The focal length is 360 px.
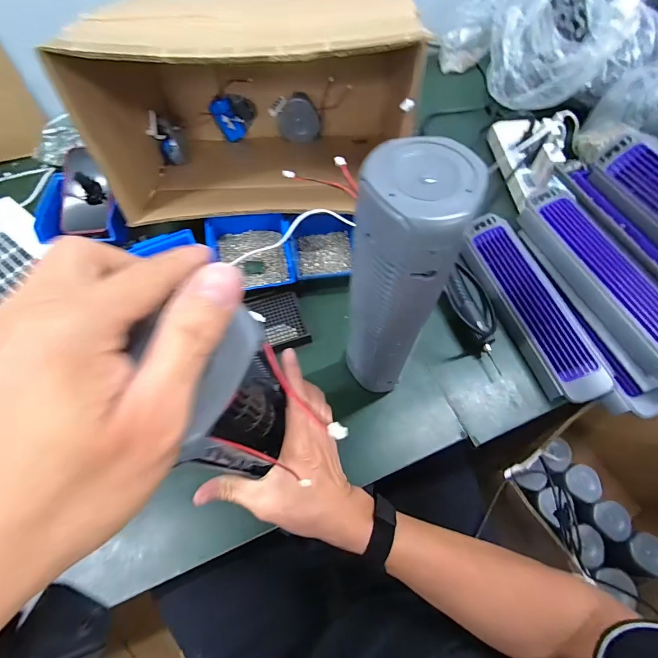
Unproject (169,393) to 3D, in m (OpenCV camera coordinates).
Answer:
(-0.059, 0.024, 0.134)

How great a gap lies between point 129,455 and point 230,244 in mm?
484

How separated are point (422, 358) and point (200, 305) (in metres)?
0.41

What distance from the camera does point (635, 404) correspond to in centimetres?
45.3

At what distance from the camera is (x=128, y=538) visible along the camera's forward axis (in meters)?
0.42

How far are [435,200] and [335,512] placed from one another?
27.9 cm

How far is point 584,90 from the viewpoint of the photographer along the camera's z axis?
2.221 ft

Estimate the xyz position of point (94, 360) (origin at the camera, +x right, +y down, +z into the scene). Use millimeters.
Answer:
(-83, 11, 127)

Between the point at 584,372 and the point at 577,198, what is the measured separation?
10.66 inches

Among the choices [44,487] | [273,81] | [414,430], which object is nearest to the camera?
[44,487]

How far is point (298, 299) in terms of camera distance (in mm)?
540

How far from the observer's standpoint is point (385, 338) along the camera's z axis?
1.122ft

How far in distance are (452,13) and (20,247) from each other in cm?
98.1

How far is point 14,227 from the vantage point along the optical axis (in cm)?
61.9

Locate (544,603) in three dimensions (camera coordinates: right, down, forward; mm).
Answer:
(191, 243, 320)

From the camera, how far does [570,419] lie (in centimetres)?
62.4

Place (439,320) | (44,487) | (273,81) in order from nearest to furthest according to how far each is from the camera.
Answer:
(44,487), (439,320), (273,81)

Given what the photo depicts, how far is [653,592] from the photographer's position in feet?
2.37

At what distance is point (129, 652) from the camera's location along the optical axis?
3.094ft

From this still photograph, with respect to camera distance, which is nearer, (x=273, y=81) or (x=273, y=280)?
(x=273, y=280)

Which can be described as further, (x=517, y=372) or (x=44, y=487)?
(x=517, y=372)

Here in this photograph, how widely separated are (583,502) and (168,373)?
1009 mm

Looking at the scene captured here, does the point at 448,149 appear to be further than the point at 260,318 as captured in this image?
No
